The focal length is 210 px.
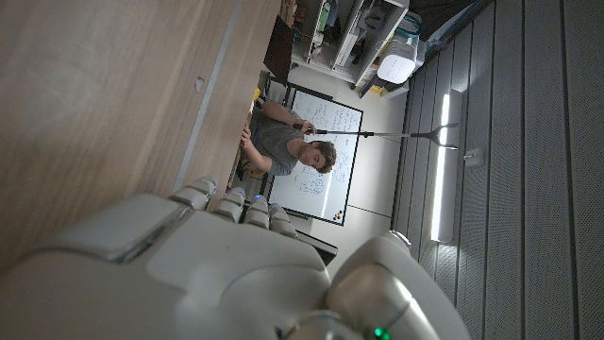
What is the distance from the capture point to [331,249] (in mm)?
686
